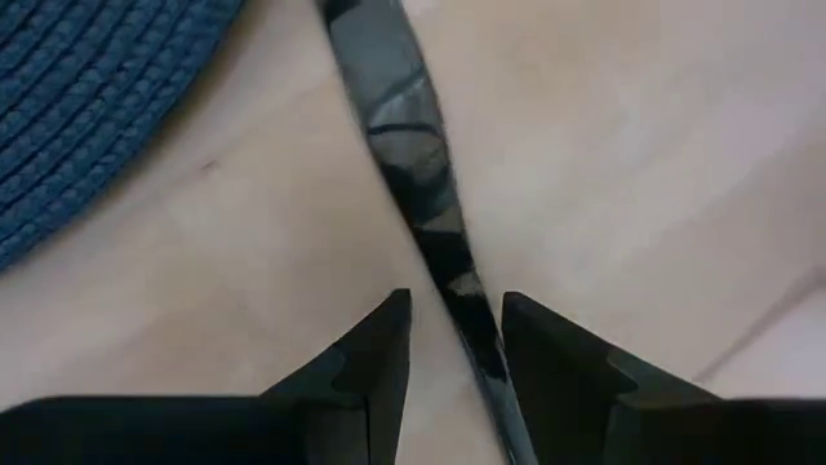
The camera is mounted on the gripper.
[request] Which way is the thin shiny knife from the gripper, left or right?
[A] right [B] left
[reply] B
